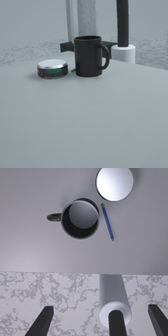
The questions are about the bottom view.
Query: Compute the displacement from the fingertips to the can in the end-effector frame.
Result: right 1 inch / up 3 inches / forward 13 inches
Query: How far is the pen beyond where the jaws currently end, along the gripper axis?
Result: about 15 inches
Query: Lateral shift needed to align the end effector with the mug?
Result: left 2 inches
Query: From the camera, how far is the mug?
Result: about 19 inches
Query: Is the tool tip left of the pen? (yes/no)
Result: yes
